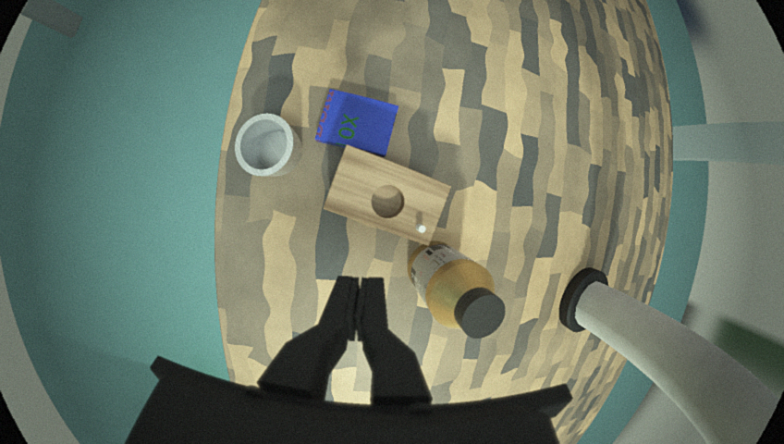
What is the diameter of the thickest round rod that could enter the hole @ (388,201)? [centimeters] 2.2
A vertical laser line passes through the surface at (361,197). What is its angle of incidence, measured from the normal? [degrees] 0
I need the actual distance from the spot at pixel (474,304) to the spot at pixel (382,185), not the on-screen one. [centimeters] 9.3
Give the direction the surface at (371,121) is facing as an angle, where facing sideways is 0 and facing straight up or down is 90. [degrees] 90
